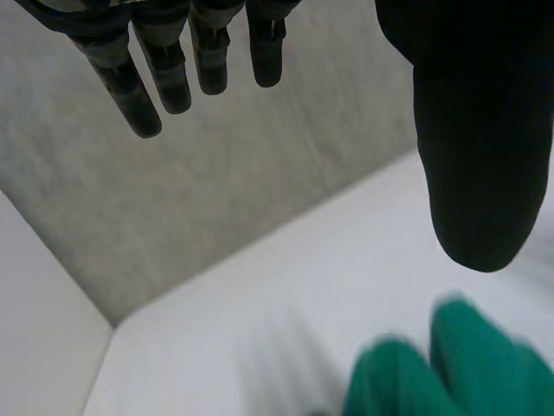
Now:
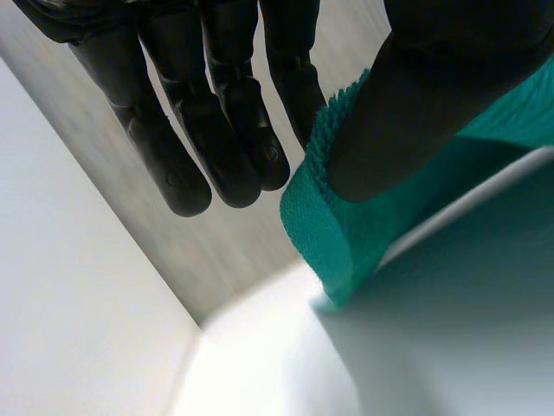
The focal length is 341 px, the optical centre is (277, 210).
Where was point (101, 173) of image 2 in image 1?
[16, 188]
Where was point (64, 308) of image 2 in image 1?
out of view
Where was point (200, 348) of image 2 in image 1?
[113, 347]
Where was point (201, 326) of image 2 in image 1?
[114, 325]
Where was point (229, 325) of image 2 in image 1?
[140, 326]
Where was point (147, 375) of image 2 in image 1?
[64, 374]
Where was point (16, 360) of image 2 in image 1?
out of view
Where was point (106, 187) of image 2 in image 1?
[22, 201]
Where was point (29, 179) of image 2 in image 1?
out of view
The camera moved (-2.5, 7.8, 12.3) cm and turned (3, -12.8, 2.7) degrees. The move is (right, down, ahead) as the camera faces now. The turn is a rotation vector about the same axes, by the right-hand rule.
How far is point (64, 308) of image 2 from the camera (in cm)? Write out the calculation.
Match in image 1: out of view, so can't triangulate
Estimated depth: about 37.8 cm
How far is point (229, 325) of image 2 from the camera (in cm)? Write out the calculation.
Match in image 1: (140, 326)
Lens distortion: small
Corrected for the turn = (140, 326) rotated by (-3, 12.8, -2.7) degrees = (226, 343)
Parallax in y = 343 - 325 = 18 px
Pixels from centre = 343 - 210 = 133 px
Depth = (focal length * move down - pixels from centre * move ahead) / parallax = (341 * 7.8 - 133 * 12.3) / 18 = (2659.8 - 1635.9) / 18 = 1023.9 / 18 = 56.9 cm
